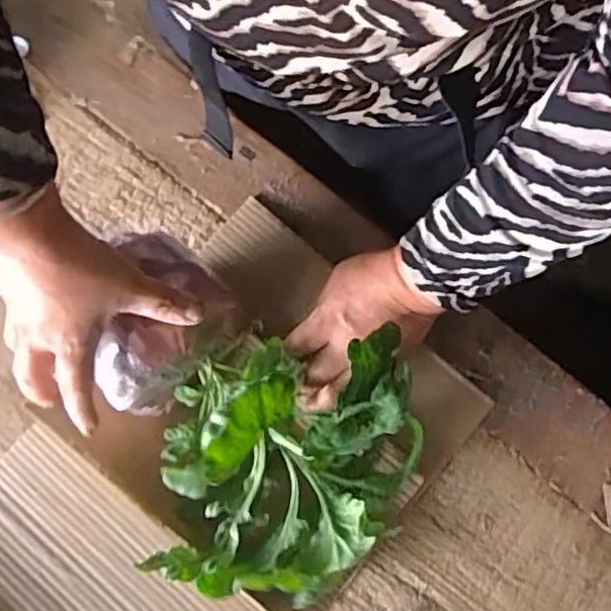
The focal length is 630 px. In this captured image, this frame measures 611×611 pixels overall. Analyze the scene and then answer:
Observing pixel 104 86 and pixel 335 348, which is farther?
pixel 104 86

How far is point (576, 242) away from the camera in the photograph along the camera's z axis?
37.0cm

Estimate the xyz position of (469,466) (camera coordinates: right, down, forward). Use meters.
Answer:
(0.142, 0.139, 0.528)

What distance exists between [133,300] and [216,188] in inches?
9.00

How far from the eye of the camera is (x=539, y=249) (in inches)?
14.69

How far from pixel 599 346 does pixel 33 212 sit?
1.072 metres

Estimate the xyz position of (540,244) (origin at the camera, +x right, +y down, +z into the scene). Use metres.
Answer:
(0.142, -0.037, 0.370)

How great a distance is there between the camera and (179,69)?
2.066 feet

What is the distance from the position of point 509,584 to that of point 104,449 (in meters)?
0.347

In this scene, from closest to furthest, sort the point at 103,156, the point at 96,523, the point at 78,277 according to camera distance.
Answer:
the point at 78,277, the point at 96,523, the point at 103,156

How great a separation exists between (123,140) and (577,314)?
0.939 meters

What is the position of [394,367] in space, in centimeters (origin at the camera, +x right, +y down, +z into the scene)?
(6.8, 4.8, 47.8)

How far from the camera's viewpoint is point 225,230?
1.950ft

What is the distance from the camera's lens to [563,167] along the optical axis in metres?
0.334

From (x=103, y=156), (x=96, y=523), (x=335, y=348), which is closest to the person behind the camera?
(x=335, y=348)

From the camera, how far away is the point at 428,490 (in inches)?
20.66

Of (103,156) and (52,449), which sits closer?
(52,449)

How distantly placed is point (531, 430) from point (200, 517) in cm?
28.7

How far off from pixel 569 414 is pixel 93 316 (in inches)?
15.49

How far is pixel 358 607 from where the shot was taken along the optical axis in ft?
1.660

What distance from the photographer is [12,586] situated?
0.516 metres

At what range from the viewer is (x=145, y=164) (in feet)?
2.014
